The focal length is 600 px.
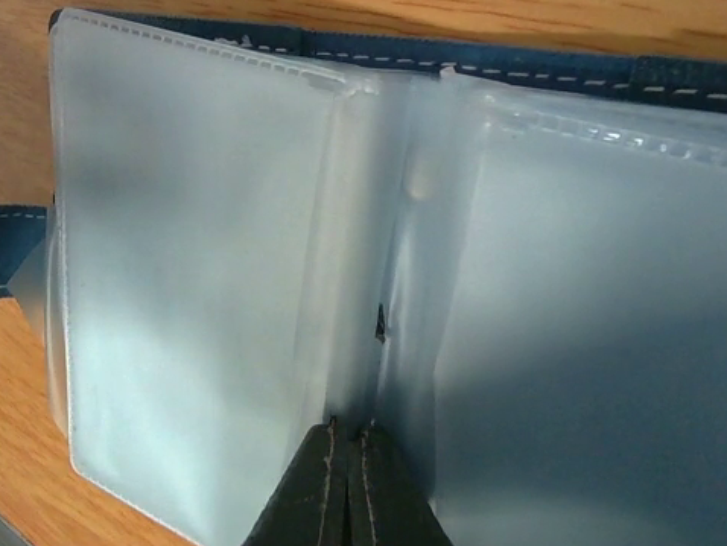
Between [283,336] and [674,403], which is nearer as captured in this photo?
[674,403]

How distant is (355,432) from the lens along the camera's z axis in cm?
9.1

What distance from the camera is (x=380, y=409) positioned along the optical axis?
0.09 meters

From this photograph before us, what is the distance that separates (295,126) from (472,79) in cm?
2.4

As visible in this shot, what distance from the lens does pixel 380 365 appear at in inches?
3.41

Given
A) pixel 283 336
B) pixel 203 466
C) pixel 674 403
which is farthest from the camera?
pixel 203 466

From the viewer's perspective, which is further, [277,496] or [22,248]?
[22,248]

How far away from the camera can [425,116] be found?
0.243ft

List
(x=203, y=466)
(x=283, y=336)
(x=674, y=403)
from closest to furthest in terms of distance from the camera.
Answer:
(x=674, y=403) → (x=283, y=336) → (x=203, y=466)

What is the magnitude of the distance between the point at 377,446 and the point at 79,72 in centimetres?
7.6

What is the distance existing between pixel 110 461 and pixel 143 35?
0.09 metres

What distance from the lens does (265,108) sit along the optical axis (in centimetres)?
8.2

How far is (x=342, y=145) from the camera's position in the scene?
0.08 m

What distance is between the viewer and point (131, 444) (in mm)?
121

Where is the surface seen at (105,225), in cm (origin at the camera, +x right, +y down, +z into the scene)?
(-4.6, -0.8, 10.5)

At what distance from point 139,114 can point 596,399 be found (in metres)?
0.08

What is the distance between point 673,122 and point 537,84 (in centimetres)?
1.6

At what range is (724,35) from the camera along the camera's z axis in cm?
6.2

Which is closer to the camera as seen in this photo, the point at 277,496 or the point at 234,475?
the point at 277,496

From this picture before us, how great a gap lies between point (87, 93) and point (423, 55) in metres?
0.06

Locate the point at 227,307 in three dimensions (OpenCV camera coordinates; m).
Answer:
(-0.022, 0.006, 0.096)

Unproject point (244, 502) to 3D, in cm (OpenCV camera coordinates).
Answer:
(-2.2, 4.2, 10.9)

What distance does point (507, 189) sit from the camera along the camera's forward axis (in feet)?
0.23
